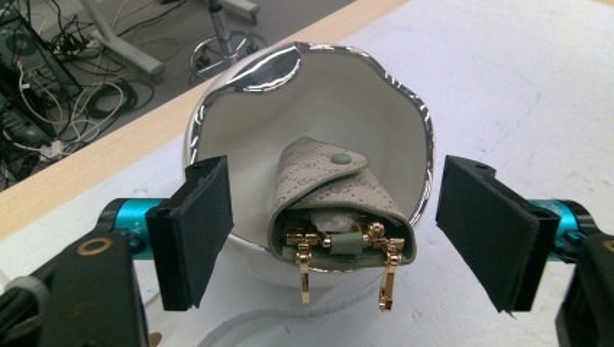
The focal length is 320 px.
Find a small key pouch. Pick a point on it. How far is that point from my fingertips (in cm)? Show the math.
Where the fingertips would meet: at (333, 194), depth ~ 11.4 cm
Small key pouch: at (335, 210), depth ~ 13.2 cm
Ahead = object depth - fingertip depth = 13.2 - 11.4 = 1.8 cm
Right of the fingertips ~ 0.2 cm
Down from the fingertips ~ 0.8 cm
Total distance = sqrt(ahead**2 + right**2 + down**2) = sqrt(1.8**2 + 0.2**2 + 0.8**2) = 2.0 cm
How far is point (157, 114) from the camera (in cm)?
33.2
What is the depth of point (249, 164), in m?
0.202
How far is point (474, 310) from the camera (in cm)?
19.2
